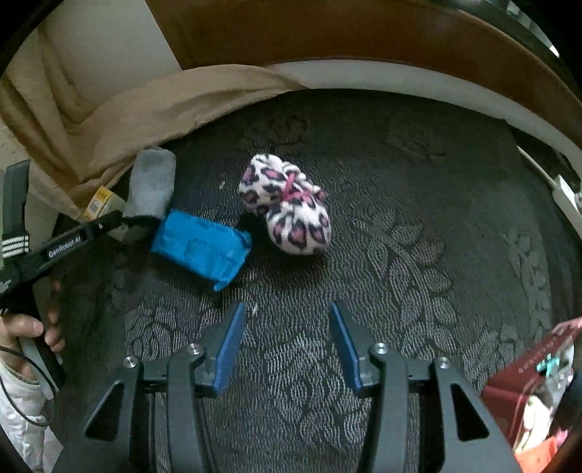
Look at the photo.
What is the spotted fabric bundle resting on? The dark patterned surface
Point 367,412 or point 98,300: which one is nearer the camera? Point 367,412 is nearer the lens.
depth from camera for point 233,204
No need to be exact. Estimated at 20 centimetres.
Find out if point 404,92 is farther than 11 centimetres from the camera yes
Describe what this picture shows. A gripper with blue tips reaches over a dark, leaf-patterned surface holding several small items, with a hand at the left and a red container at the lower right.
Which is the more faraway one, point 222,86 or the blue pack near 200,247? point 222,86
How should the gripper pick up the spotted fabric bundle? Pinch it gently around the middle
